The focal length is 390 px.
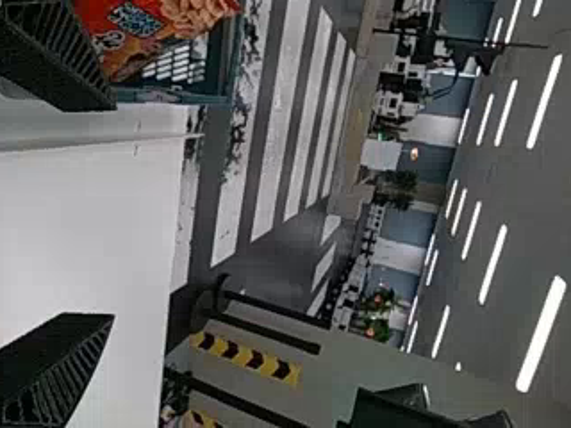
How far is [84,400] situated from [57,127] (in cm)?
44.1

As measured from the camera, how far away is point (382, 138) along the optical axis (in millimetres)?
8839

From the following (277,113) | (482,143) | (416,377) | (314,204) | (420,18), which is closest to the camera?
(416,377)

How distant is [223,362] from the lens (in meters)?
2.652

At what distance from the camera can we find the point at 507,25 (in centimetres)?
961.3

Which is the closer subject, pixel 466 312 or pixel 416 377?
pixel 416 377

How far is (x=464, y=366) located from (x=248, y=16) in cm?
599.6

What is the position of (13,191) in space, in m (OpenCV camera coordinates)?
(-0.306, -0.025, 0.409)

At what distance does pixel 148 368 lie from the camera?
77.3cm

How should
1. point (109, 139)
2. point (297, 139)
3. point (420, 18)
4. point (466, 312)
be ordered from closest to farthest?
point (109, 139), point (297, 139), point (466, 312), point (420, 18)

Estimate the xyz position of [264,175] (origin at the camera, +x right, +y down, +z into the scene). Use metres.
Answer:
(-0.188, -0.340, 3.431)

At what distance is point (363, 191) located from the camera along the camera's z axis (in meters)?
8.372

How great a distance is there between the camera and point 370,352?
9.901 ft

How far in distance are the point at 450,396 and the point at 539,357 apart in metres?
1.681

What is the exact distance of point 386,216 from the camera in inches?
592.02

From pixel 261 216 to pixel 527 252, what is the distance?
11.039 feet

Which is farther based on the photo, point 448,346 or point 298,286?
point 448,346

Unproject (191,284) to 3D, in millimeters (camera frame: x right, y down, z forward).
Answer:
(-632, 474, 2559)

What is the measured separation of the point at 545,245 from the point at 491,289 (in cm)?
170.2

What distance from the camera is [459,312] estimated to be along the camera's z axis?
7.455 metres

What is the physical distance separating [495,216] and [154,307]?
276.76 inches

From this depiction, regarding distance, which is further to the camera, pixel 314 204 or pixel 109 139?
pixel 314 204

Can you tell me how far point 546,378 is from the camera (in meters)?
3.533
